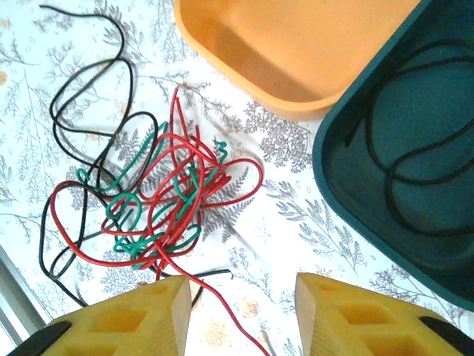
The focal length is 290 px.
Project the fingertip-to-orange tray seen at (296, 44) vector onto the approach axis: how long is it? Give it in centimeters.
22.4
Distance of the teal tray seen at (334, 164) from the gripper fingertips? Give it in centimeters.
17.8
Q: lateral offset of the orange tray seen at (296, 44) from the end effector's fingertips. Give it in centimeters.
right by 5.4
